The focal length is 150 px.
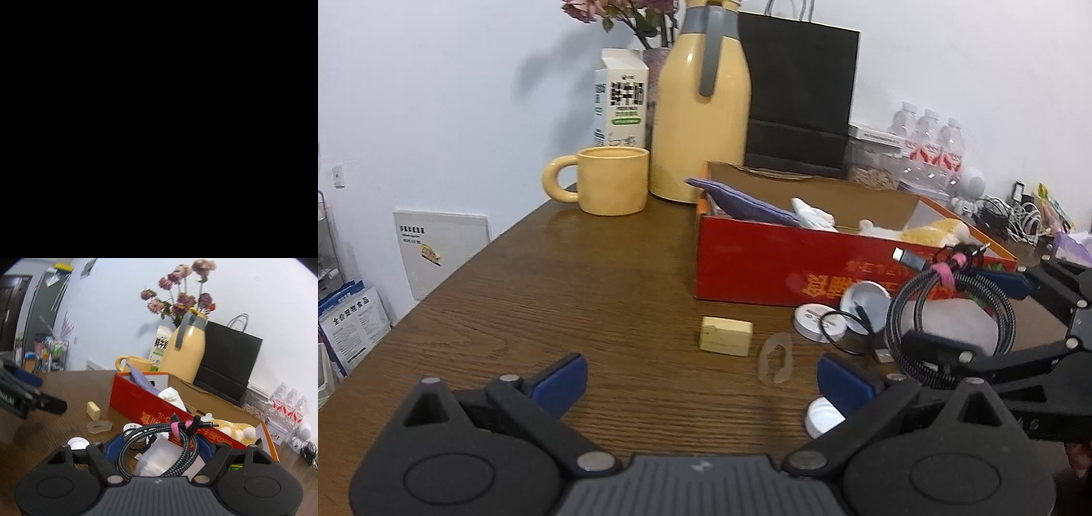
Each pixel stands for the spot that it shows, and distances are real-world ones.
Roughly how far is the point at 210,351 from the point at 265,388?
0.998 feet

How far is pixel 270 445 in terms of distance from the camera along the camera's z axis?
20.9 centimetres

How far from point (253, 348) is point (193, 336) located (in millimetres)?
238

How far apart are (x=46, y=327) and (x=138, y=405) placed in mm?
2607

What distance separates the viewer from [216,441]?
0.642ft

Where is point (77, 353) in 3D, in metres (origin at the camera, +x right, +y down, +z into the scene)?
(-0.872, -0.513, 1.339)

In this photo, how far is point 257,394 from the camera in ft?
1.450

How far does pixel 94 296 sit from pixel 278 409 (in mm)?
1689

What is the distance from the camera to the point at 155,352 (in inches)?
24.28

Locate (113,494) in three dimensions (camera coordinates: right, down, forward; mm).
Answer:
(-17, 34, 45)

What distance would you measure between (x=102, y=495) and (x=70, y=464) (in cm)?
3.3

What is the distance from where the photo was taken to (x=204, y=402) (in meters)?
0.422

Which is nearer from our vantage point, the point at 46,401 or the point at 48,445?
the point at 46,401

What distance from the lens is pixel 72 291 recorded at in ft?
4.594

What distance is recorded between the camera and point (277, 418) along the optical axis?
0.472m

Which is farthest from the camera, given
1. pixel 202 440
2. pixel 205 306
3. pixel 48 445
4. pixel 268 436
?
pixel 205 306

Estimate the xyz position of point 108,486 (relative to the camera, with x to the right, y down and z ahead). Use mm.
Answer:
(-21, 35, 51)

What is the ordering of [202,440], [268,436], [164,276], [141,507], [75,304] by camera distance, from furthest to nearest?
[75,304] → [164,276] → [268,436] → [202,440] → [141,507]

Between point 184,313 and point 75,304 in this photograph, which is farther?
point 75,304

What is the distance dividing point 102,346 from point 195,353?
0.893 m

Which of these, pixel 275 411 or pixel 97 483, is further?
pixel 275 411

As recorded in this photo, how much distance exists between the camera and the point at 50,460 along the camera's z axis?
6.3 centimetres

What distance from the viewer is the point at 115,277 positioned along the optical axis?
91.9 centimetres
